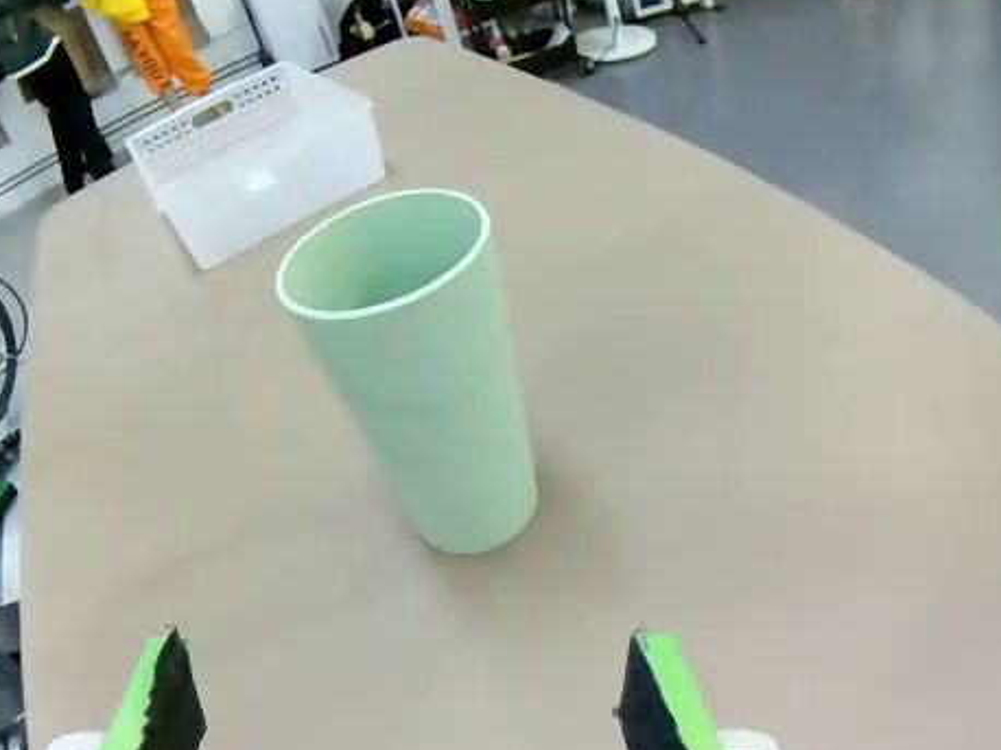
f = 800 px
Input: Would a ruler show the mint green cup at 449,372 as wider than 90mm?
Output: no
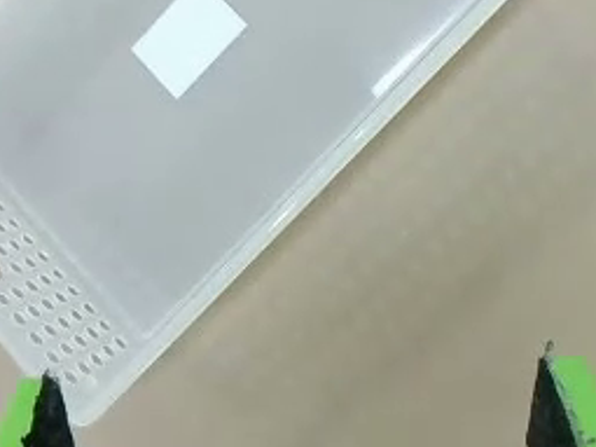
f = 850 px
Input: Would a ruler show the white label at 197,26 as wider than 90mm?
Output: no
